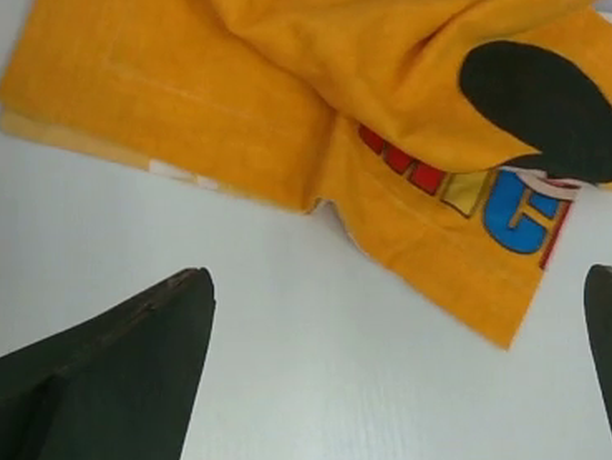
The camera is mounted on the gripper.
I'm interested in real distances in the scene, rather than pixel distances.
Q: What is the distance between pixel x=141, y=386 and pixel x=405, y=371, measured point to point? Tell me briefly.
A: Measured point to point, pixel x=141, y=386 and pixel x=405, y=371 are 331mm apart.
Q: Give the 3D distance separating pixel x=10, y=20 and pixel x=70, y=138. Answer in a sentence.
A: The direct distance between pixel x=10, y=20 and pixel x=70, y=138 works out to 78mm.
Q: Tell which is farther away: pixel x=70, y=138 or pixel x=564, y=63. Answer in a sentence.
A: Checking pixel x=70, y=138 against pixel x=564, y=63, the farther from the camera turns out to be pixel x=564, y=63.
